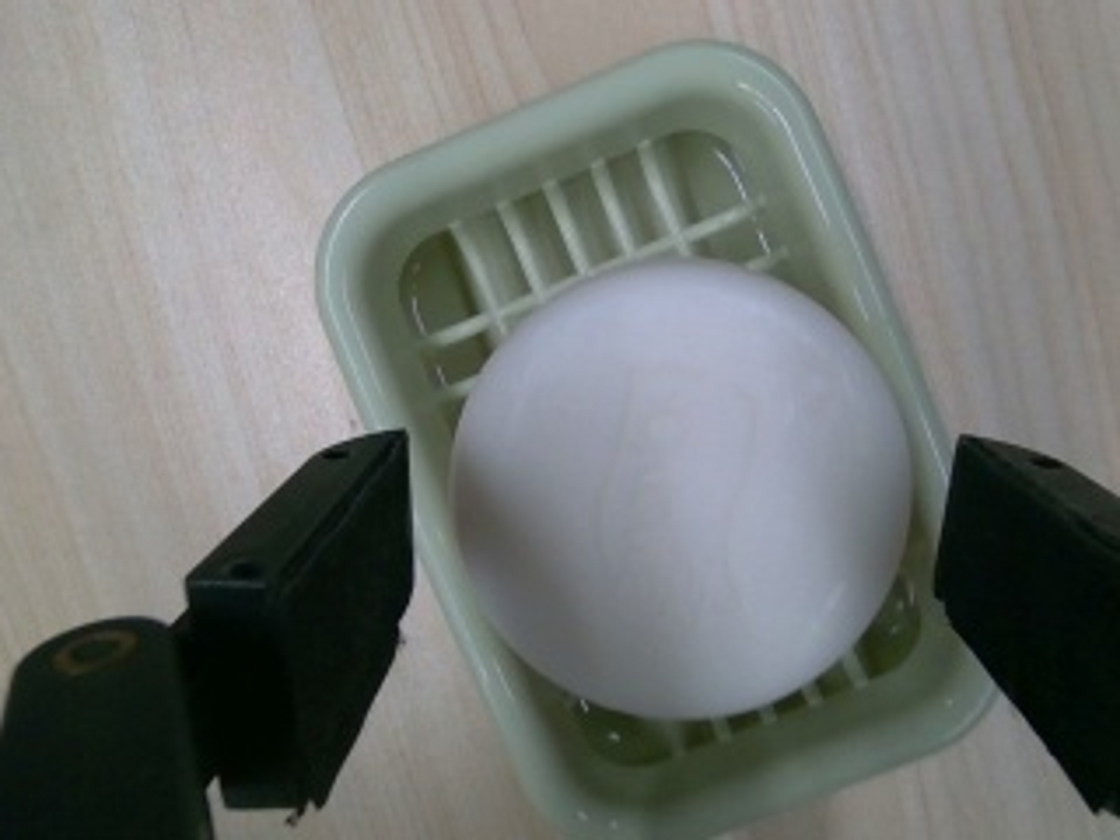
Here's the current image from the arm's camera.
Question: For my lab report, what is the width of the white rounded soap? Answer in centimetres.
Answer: 6.1 cm

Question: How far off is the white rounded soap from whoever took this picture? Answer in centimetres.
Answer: 10.0 cm

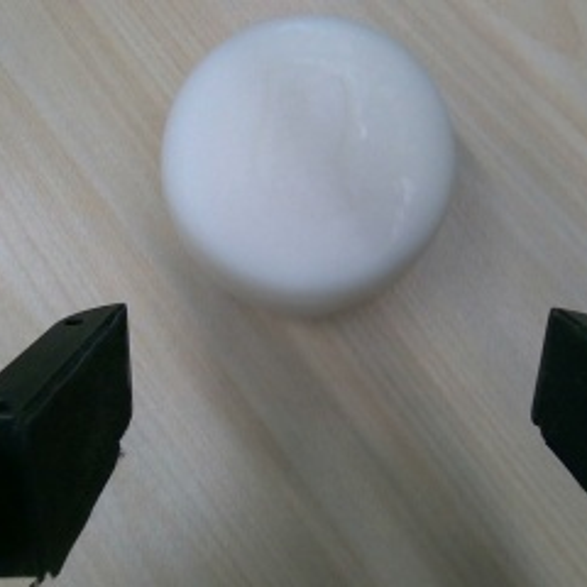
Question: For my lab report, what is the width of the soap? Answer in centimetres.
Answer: 6.1 cm

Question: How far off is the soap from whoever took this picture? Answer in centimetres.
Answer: 10.7 cm

